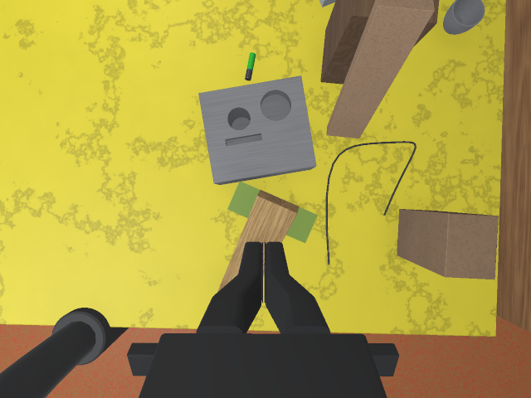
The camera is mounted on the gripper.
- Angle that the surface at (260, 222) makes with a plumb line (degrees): 56
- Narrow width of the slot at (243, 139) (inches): 0.4
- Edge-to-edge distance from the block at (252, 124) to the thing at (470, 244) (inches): 6.5
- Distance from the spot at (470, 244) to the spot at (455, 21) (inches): 13.8
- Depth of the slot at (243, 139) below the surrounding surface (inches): 0.4
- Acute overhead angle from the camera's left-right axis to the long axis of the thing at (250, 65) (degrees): 79
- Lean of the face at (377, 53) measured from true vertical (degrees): 21
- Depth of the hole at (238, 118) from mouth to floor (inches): 2.2
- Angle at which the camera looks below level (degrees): 90
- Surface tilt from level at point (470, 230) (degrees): 0
